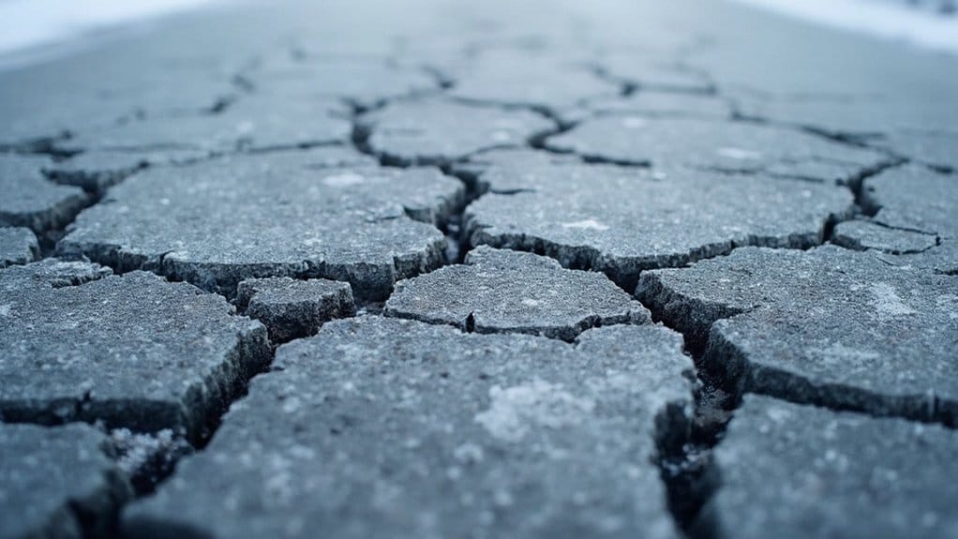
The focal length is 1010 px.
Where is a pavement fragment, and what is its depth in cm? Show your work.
Pixel: (273, 221)
Edges: (63, 238), (460, 204)
Size in the image = √((460 − 63)² + (238 − 204)²) = 398 px
True size ≈ 27.0 cm
Distance from the camera = focal length × true size / size in the image = 1010 × 27.0 / 398 = 68.5 cm
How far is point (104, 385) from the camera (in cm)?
49.5
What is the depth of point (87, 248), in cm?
65.3
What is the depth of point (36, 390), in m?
0.49
